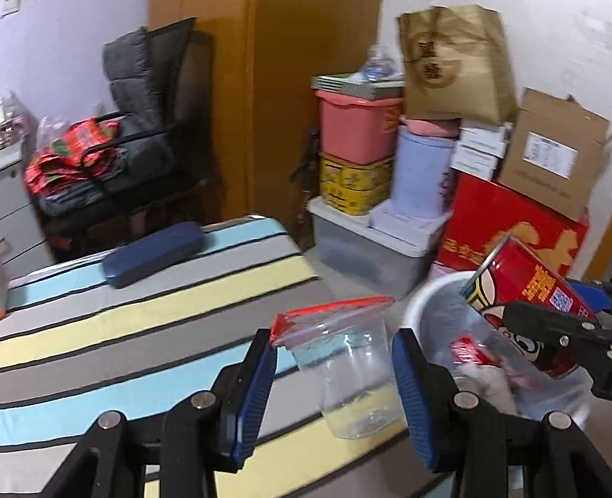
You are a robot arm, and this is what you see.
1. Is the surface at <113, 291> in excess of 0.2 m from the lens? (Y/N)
Y
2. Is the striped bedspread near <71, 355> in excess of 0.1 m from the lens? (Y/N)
Y
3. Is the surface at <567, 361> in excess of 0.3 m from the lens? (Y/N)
N
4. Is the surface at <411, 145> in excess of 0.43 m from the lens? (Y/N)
Y
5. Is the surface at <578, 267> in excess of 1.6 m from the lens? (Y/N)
N
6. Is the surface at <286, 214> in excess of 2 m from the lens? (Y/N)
N
